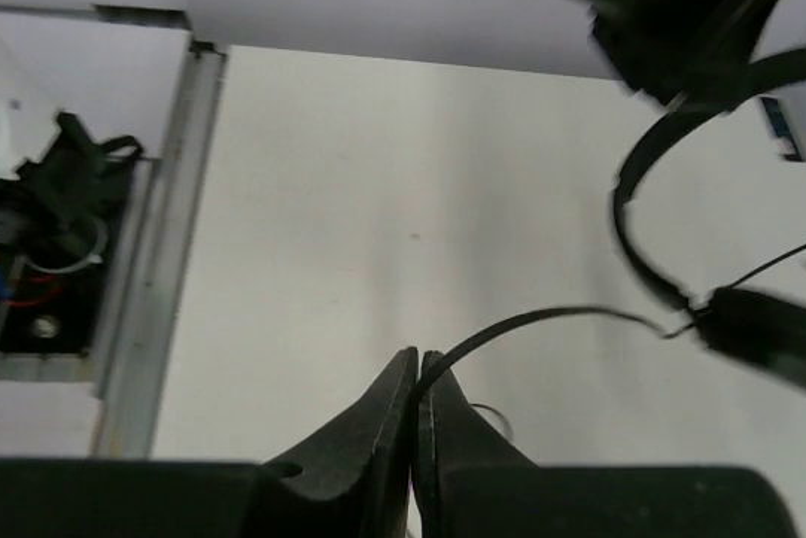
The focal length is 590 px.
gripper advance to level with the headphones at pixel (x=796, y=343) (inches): 2.5
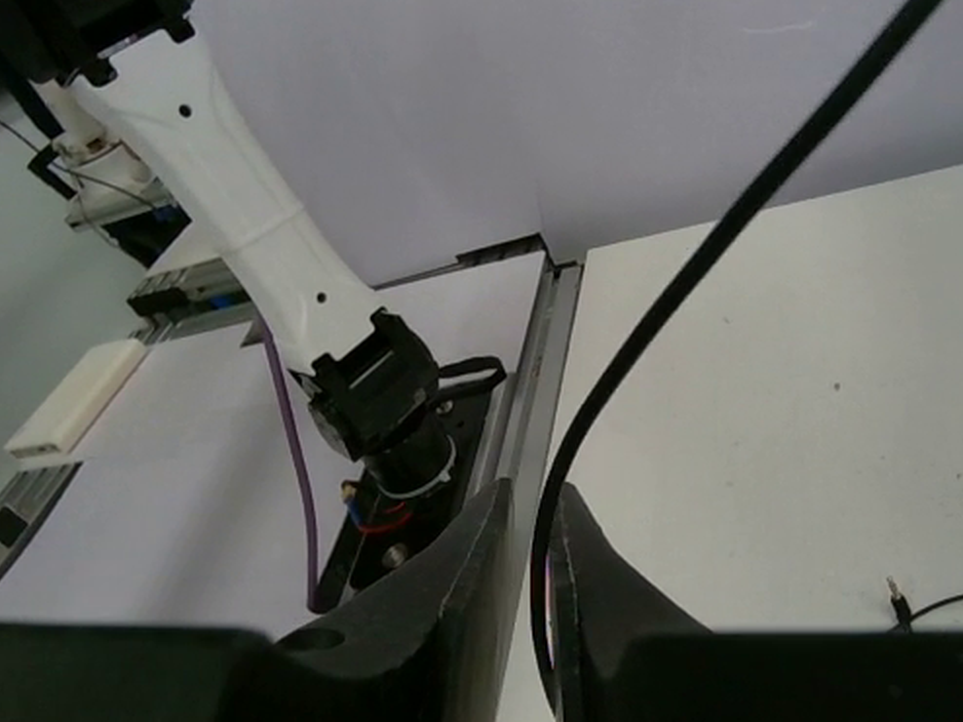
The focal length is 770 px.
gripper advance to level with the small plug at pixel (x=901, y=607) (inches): 3.4
